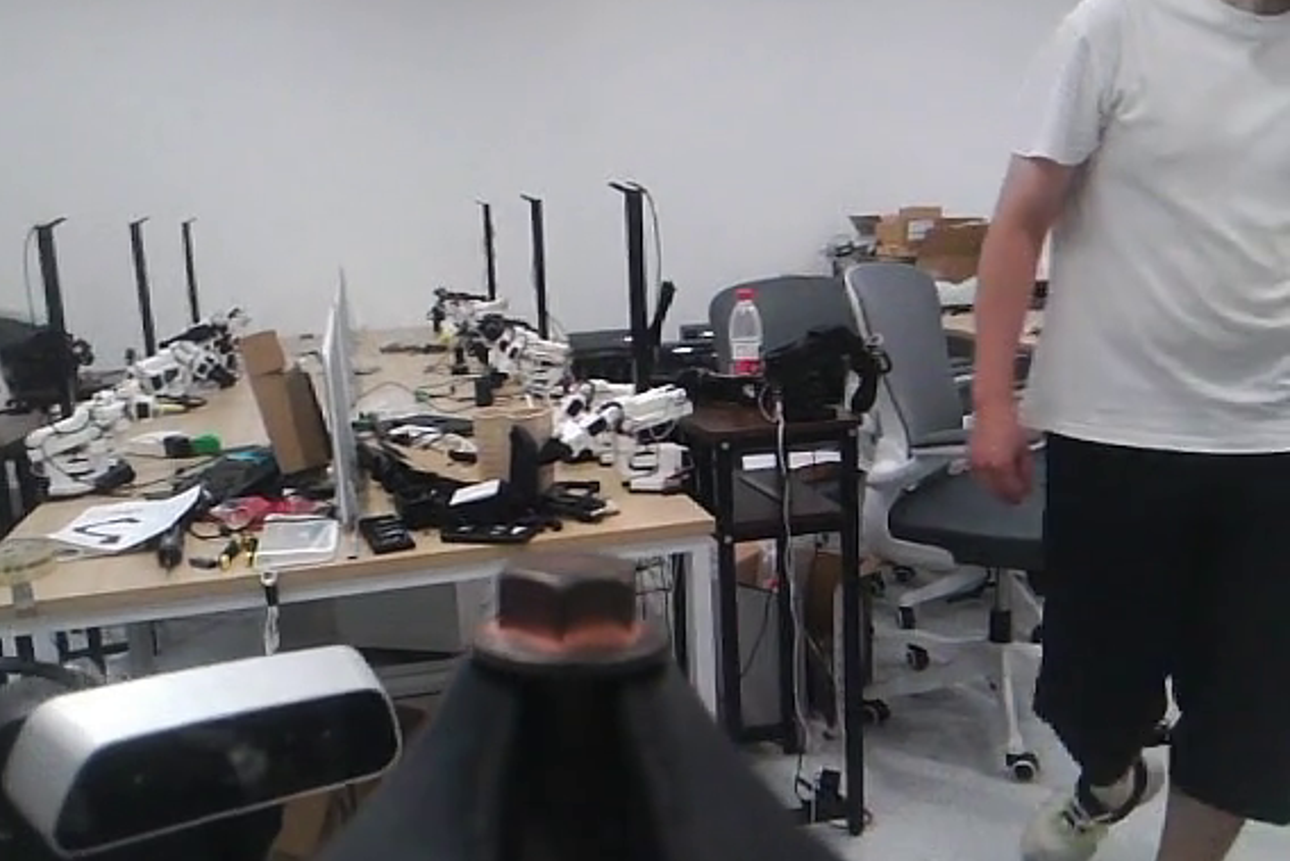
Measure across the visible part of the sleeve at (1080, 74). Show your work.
Real size ≈ 10.5 cm
Endpoints: (1032, 70), (1116, 78)
Size in pixels = √((1116 − 1032)² + (78 − 70)²) = 84 px
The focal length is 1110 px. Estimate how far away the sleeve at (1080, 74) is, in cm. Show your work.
Distance from the camera = focal length × real size ÷ size in pixels = 1110 × 10.5 ÷ 84 = 138.8 cm
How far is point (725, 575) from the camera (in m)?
1.991
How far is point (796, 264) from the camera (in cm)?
434.4
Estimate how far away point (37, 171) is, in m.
3.842
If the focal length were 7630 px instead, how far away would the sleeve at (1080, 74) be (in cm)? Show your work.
Distance from the camera = focal length × real size ÷ size in pixels = 7630 × 10.5 ÷ 84 = 953.8 cm
